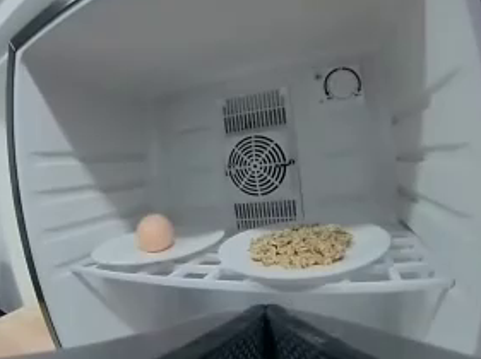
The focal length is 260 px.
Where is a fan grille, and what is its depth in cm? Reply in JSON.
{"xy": [257, 159], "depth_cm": 34.1}
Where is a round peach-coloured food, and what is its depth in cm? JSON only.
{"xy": [154, 229], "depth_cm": 26.2}
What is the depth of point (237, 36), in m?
0.248
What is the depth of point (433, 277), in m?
0.153
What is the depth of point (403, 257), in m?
0.193
